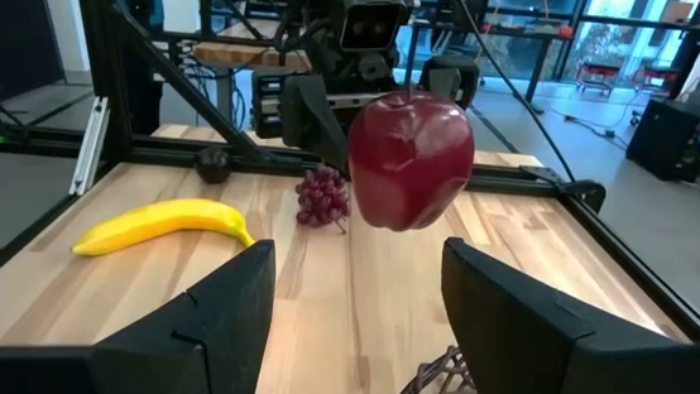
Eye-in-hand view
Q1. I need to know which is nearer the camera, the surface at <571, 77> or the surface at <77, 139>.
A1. The surface at <77, 139>

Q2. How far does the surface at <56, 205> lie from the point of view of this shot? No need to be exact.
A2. 524 millimeters

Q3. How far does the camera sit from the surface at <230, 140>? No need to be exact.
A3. 630 millimeters

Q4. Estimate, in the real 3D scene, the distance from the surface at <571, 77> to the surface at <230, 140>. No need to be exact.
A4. 4634 millimeters

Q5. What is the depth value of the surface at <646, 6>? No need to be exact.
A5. 4059 millimeters

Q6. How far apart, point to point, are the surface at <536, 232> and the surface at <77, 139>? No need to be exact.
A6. 735 millimeters

